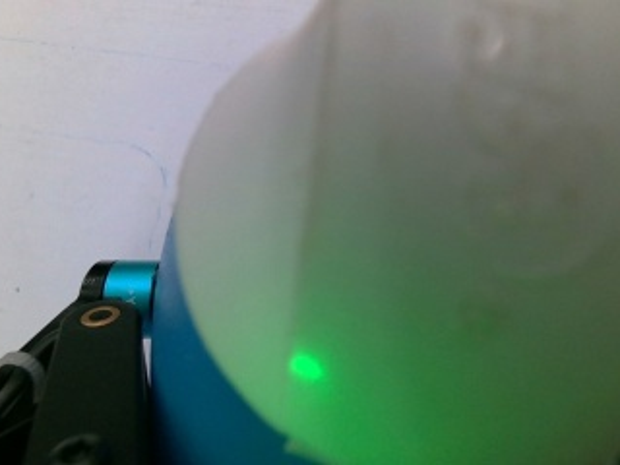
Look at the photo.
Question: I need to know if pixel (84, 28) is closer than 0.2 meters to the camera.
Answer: no

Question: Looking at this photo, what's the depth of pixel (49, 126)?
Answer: 0.268 meters

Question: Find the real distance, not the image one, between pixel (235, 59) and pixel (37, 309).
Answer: 0.204 meters

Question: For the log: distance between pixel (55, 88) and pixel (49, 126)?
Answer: 0.031 meters

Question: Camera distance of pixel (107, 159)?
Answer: 0.262 meters

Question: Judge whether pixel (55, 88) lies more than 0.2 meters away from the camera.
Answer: yes

